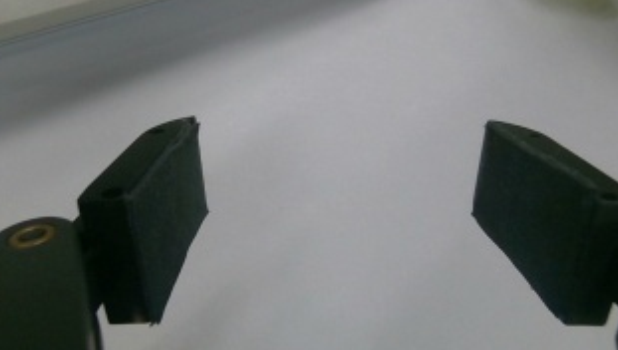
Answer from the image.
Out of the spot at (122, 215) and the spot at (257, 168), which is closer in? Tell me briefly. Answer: Should be the spot at (122, 215).
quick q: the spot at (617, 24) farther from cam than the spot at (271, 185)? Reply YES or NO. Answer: YES
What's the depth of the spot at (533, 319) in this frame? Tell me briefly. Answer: Looks like 216 millimeters.
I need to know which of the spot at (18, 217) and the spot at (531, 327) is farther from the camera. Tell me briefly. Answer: The farther one is the spot at (531, 327).
